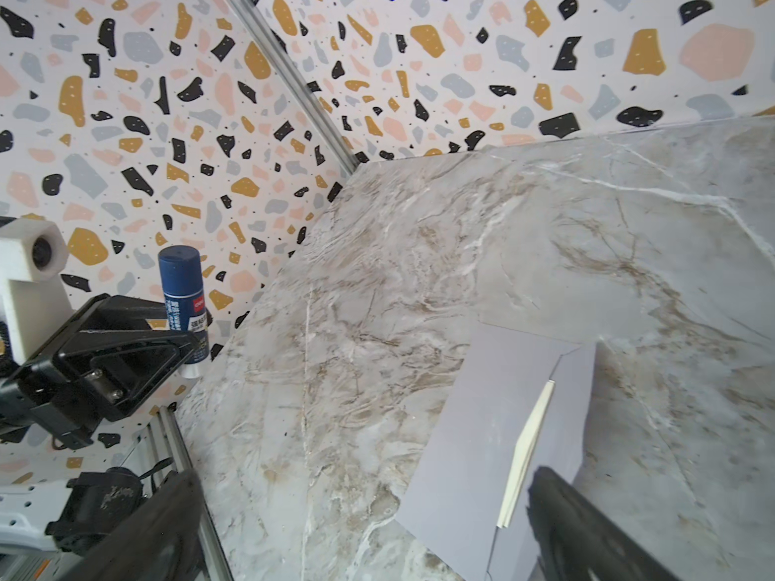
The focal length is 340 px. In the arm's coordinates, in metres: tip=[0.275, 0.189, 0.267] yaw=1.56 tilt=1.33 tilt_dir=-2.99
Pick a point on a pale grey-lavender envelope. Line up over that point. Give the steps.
Pale grey-lavender envelope: at (469, 438)
Where the gripper would land: below the picture
Error right in the picture: about -0.031 m
Error up in the picture: about 0.116 m
Picture right, in the arm's axes = (cos(yaw), sin(yaw)) = (cos(1.56), sin(1.56)) = (0.011, 1.000)
Picture up, in the arm's axes = (-sin(yaw), cos(yaw)) = (-1.000, 0.011)
Move = error right * picture right + error up * picture up = -0.031 * (0.011, 1.000) + 0.116 * (-1.000, 0.011) = (-0.116, -0.030) m
New position = tip + move = (0.275, 0.189) + (-0.116, -0.030) = (0.159, 0.159) m
Length of the move = sqrt((-0.116)^2 + (-0.030)^2) = 0.120 m
Lined up already (within 0.02 m)? 0.120 >= 0.02, so no
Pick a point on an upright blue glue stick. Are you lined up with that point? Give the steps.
Upright blue glue stick: at (180, 288)
Where the gripper would land: below the picture
Error right in the picture: about -0.134 m
Error up in the picture: about 0.138 m
Picture right, in the arm's axes = (cos(yaw), sin(yaw)) = (cos(1.56), sin(1.56)) = (0.011, 1.000)
Picture up, in the arm's axes = (-sin(yaw), cos(yaw)) = (-1.000, 0.011)
Move = error right * picture right + error up * picture up = -0.134 * (0.011, 1.000) + 0.138 * (-1.000, 0.011) = (-0.139, -0.132) m
New position = tip + move = (0.275, 0.189) + (-0.139, -0.132) = (0.136, 0.057) m
Length of the move = sqrt((-0.139)^2 + (-0.132)^2) = 0.192 m
Lined up (within 0.02 m)? 0.192 >= 0.02, so no
